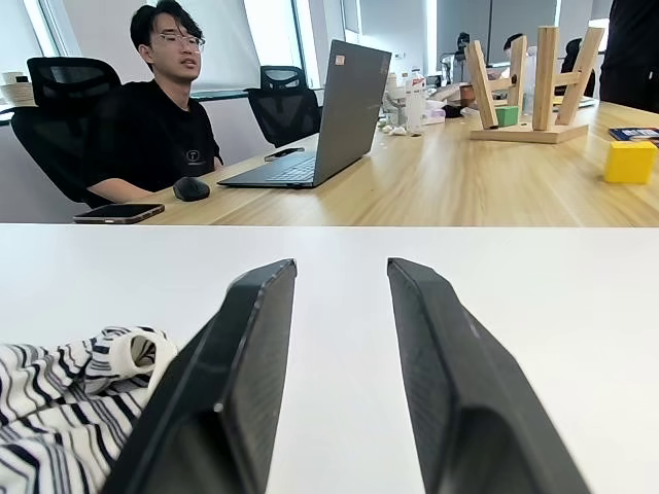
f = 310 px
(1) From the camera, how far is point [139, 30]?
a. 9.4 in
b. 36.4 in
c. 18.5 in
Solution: b.
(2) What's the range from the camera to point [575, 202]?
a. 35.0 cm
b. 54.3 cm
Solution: a.
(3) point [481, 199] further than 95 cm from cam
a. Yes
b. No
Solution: b.
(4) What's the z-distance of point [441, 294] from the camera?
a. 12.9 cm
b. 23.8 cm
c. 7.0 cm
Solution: c.
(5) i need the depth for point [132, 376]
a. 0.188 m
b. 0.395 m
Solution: a.
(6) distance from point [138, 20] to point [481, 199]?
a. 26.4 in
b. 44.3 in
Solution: b.
